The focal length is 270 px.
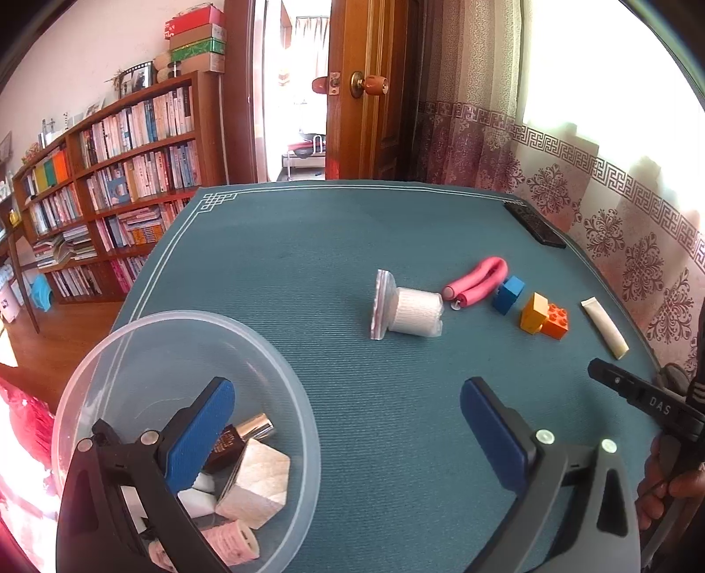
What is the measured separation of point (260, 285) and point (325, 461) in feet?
0.622

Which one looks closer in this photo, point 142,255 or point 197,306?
point 197,306

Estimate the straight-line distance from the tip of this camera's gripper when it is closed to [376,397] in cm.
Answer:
7.9

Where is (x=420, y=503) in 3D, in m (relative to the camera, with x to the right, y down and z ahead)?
(0.048, 0.133, 0.137)

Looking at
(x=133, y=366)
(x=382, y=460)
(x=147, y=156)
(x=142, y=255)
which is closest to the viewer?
(x=382, y=460)

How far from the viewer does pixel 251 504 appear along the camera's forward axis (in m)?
0.110

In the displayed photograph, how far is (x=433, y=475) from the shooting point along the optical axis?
152mm

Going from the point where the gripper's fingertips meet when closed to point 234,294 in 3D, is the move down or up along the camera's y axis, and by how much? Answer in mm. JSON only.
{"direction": "up", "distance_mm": 42}

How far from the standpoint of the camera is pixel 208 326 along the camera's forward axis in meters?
0.194

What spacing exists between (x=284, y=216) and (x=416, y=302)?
26.6cm

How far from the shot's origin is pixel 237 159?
1066 millimetres

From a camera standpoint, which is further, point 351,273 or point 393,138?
point 393,138

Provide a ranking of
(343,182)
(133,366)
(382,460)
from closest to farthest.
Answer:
(382,460) < (133,366) < (343,182)

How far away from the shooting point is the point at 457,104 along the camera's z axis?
539 millimetres

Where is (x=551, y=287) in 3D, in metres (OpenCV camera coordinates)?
(0.290, -0.020, 0.306)

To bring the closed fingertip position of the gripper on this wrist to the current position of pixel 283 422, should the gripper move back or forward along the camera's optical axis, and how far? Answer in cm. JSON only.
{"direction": "forward", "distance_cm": 2.7}

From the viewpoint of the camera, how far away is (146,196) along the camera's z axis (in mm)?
941

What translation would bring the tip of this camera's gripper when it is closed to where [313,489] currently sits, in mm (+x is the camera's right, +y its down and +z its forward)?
(-18, 65, -13)

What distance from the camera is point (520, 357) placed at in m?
0.224

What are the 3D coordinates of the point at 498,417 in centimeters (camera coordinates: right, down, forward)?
(5.0, 3.9, 7.5)

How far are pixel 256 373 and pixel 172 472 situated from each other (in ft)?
0.427

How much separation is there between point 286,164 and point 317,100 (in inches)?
58.59

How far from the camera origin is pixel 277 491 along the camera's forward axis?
4.63 inches

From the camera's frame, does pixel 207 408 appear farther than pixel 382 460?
No

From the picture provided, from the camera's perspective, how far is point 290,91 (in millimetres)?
3064

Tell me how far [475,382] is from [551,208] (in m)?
0.713

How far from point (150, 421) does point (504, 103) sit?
857 mm
